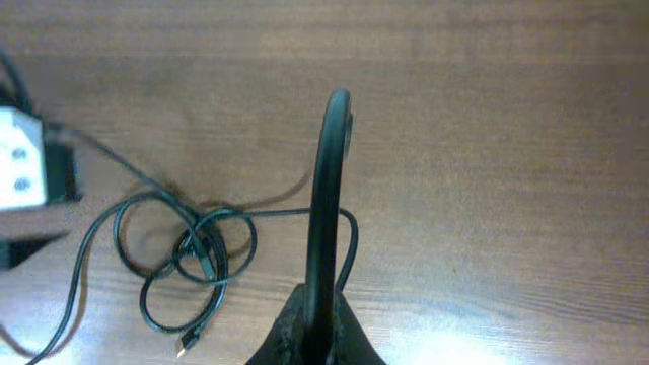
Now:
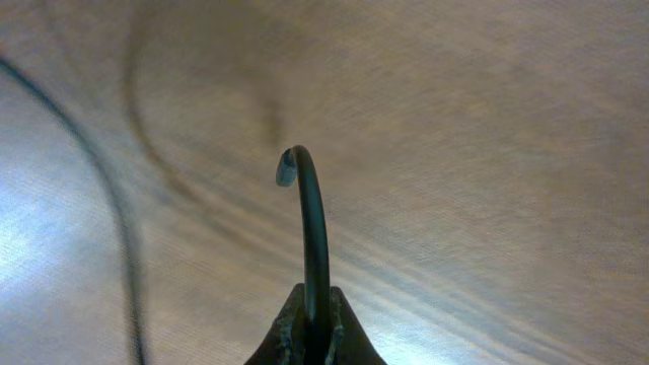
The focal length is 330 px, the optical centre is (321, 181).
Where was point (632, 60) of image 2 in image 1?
[319, 115]
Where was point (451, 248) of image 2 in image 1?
[261, 256]
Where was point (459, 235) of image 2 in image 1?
[262, 247]
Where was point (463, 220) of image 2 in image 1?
[261, 238]
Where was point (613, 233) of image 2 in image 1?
[349, 211]
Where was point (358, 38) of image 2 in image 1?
[170, 164]
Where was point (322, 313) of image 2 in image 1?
on the gripper
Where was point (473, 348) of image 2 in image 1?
hidden
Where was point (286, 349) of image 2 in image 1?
on the gripper
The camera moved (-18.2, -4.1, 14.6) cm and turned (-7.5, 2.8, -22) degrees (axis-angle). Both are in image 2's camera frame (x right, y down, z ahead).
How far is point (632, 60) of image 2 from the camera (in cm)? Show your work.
Match in image 1: (319, 115)
Lens distortion: small
With the camera's turn undone = (319, 115) rotated by (7.5, -2.8, 22) degrees = (337, 71)
Disparity in x = 337 - 632 = -295 px
Pixels from centre = 337 - 321 = 16 px
Depth = (focal length * move right - pixels from centre * move ahead) / disparity = (330 * (-18.2) - 16 * 14.6) / (-295) = (-6006 - 233.6) / (-295) = -6239.6 / (-295) = 21.2 cm
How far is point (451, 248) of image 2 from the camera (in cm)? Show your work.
Match in image 1: (261, 256)
Lens distortion: small
With the camera's turn undone = (261, 256) rotated by (7.5, -2.8, 22) degrees = (230, 183)
Disparity in x = 230 - 451 = -221 px
Pixels from centre = 230 - 321 = -91 px
Depth = (focal length * move right - pixels from centre * move ahead) / disparity = (330 * (-18.2) - (-91) * 14.6) / (-221) = (-6006 - (-1328.6)) / (-221) = -4677.4 / (-221) = 21.2 cm
